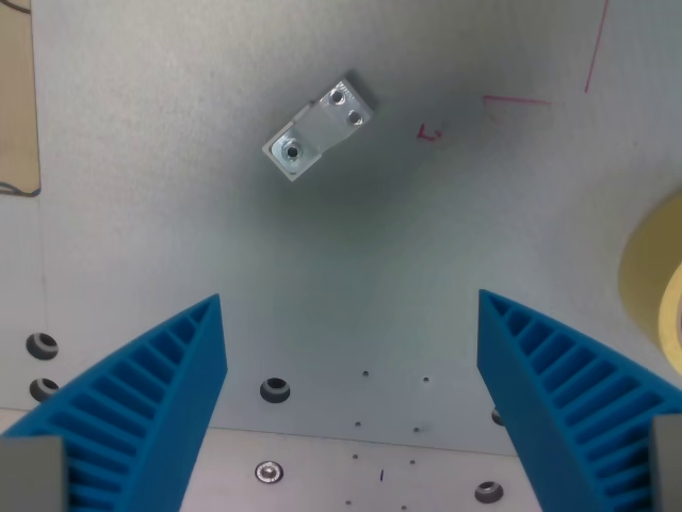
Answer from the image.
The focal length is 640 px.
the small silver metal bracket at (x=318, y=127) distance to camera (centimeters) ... 29.8
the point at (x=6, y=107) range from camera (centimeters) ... 32.0
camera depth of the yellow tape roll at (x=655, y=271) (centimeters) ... 33.3
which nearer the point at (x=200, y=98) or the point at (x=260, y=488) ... point at (x=200, y=98)
